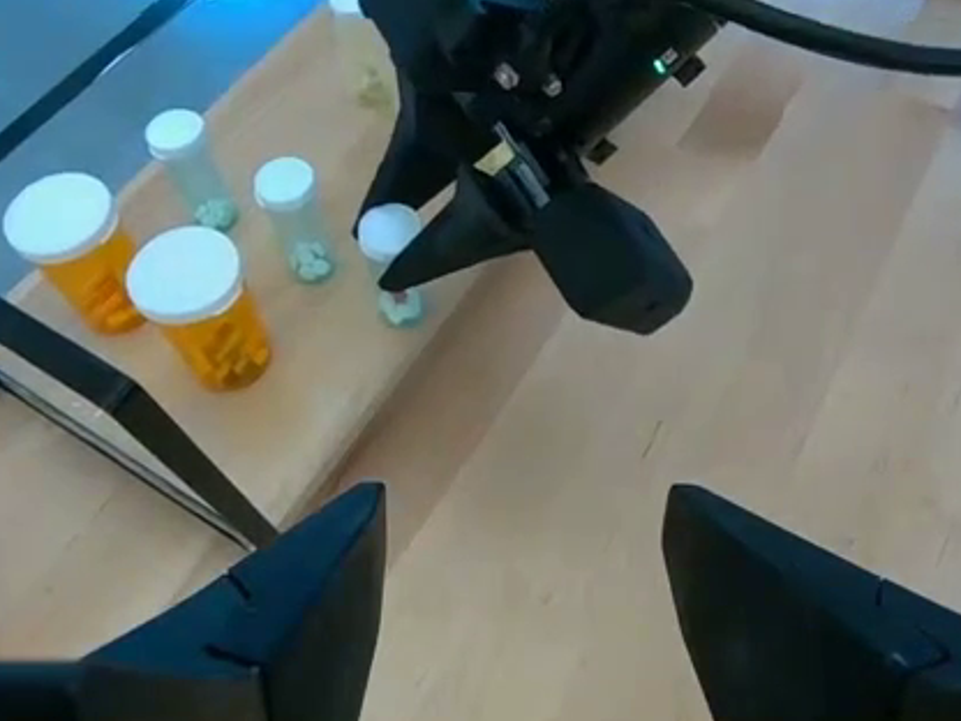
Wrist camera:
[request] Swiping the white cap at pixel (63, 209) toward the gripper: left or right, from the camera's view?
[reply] right
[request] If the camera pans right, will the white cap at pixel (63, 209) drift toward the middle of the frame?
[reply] no
